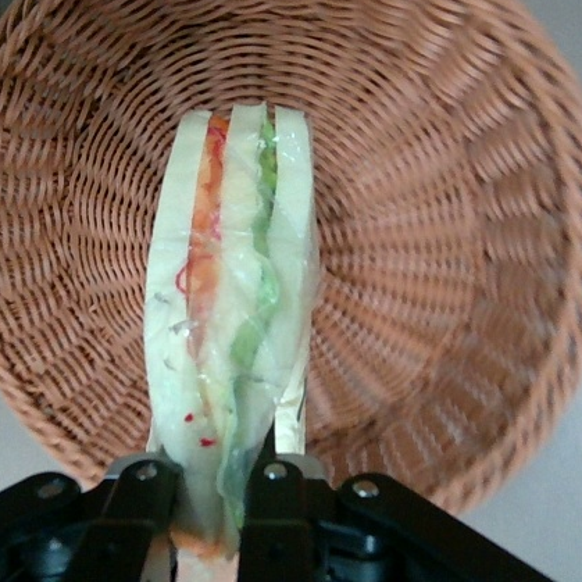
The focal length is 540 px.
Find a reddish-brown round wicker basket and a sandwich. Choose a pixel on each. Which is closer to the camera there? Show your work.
Reddish-brown round wicker basket: pixel (445, 124), depth ≈ 24.0 cm
Sandwich: pixel (229, 306), depth ≈ 13.5 cm
Comparison: 13.5 < 24.0
Answer: sandwich
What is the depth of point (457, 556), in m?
0.090
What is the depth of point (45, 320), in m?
0.292
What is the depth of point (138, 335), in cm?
30.2
